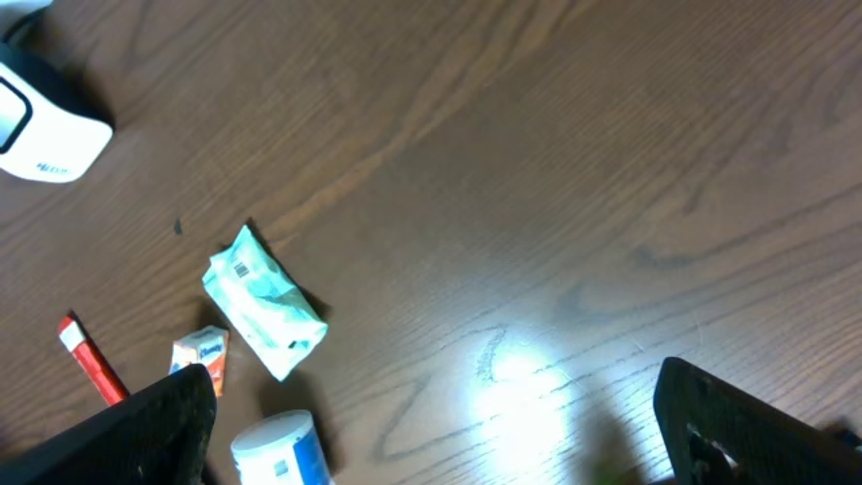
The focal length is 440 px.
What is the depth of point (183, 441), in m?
0.084
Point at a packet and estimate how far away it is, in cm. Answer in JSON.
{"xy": [261, 302], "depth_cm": 41.0}
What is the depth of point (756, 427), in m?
0.066
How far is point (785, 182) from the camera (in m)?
0.325
